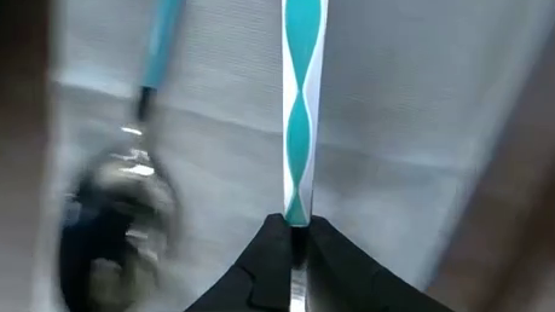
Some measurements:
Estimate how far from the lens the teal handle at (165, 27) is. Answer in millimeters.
around 105 millimeters
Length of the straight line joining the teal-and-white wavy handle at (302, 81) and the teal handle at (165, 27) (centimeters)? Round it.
around 4 centimeters
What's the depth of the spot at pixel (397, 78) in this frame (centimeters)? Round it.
around 11 centimeters
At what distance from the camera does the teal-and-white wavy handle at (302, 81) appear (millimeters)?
around 89 millimeters
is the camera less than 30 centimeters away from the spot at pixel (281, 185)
yes
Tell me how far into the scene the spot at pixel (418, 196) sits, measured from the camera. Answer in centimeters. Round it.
around 12 centimeters
